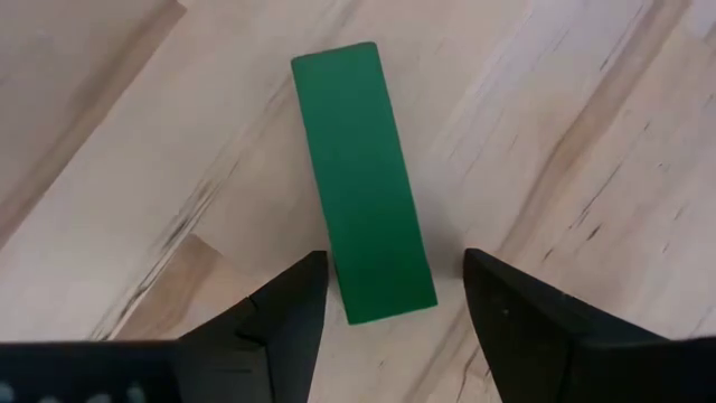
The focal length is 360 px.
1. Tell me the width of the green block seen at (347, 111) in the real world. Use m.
0.025 m
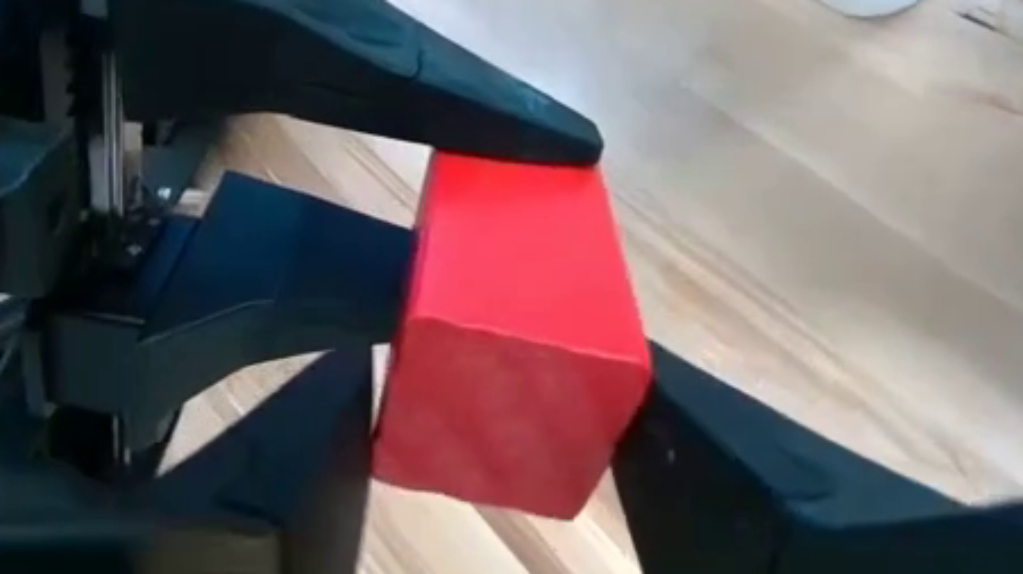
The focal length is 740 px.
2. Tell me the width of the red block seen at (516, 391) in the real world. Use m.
0.028 m
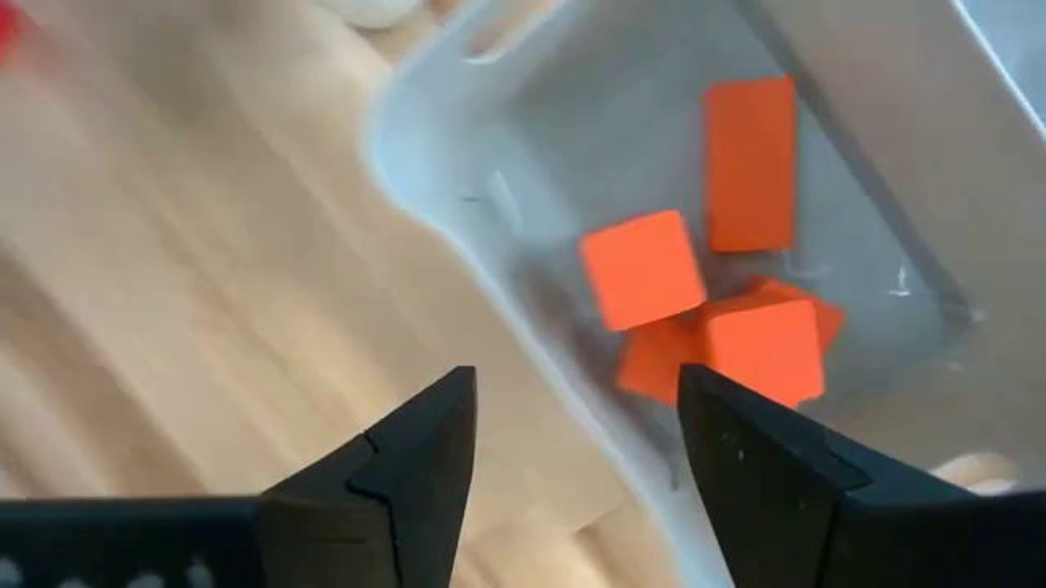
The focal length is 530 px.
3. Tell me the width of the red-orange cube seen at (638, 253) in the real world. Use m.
0.031 m
